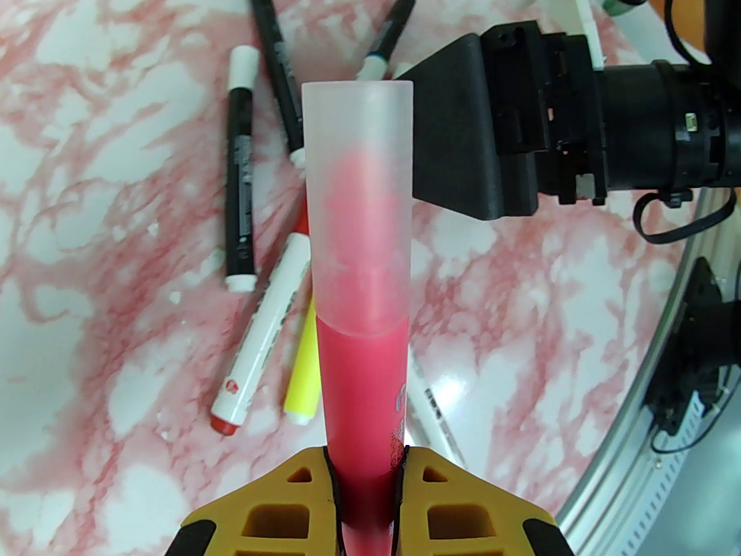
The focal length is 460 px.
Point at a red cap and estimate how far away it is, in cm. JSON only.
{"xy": [219, 424], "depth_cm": 19.1}
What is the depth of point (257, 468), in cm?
20.4
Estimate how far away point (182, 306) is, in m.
0.211
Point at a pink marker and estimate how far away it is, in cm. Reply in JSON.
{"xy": [356, 122], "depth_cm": 5.7}
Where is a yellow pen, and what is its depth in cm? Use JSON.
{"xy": [305, 386], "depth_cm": 21.1}
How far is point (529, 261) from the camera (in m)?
0.296
